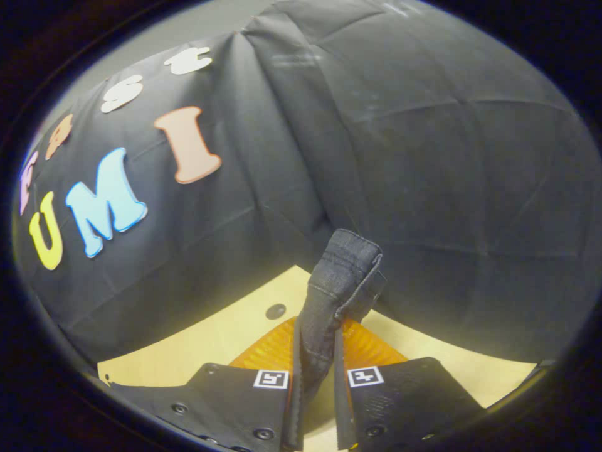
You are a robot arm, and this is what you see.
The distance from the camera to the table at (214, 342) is 38.9 cm.
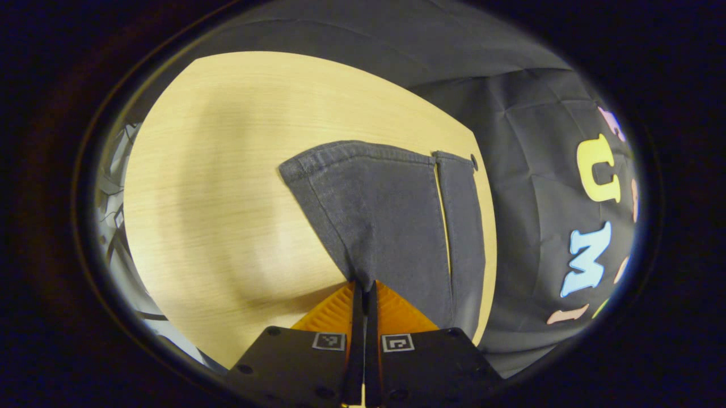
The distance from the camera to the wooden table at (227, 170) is 10.7 cm.
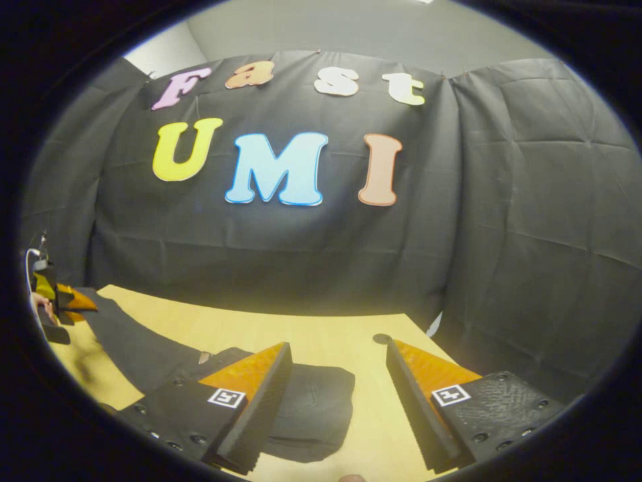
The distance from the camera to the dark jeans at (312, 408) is 24.7 cm.
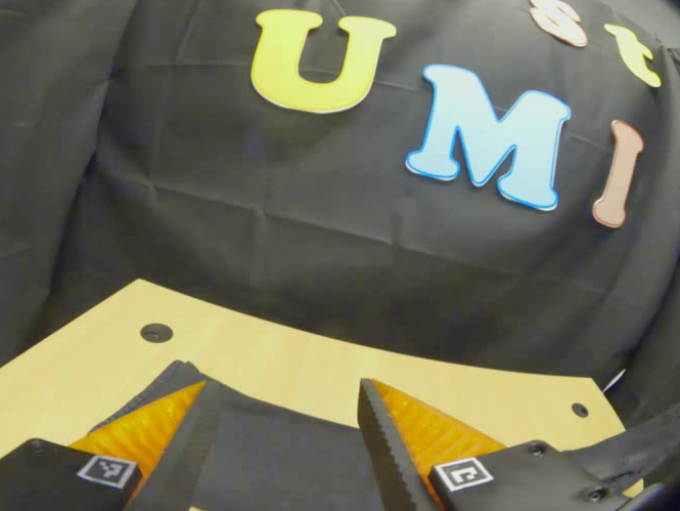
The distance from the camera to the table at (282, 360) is 48.6 cm.
